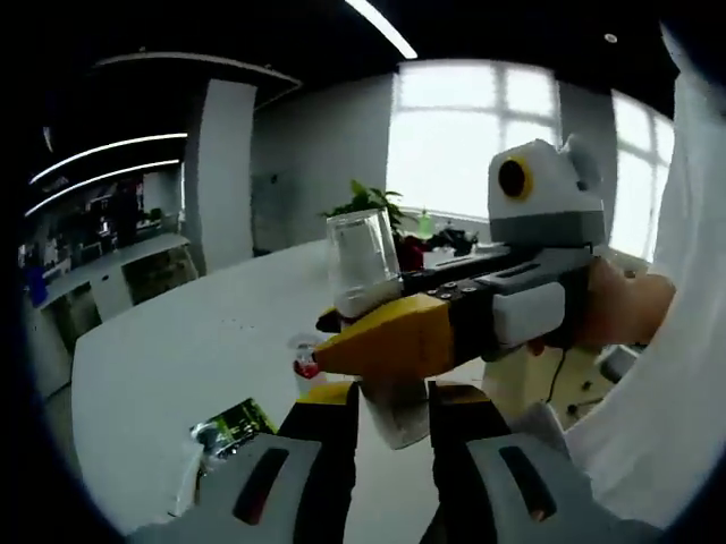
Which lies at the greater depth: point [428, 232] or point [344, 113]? point [344, 113]
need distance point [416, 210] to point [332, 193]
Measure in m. 1.00 m
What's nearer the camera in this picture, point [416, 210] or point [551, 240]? point [551, 240]
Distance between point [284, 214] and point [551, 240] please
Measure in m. 3.30 m
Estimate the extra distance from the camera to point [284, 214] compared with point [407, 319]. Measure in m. 2.86 m
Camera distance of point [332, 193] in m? 2.58 m
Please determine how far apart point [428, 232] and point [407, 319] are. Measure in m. 1.59 m
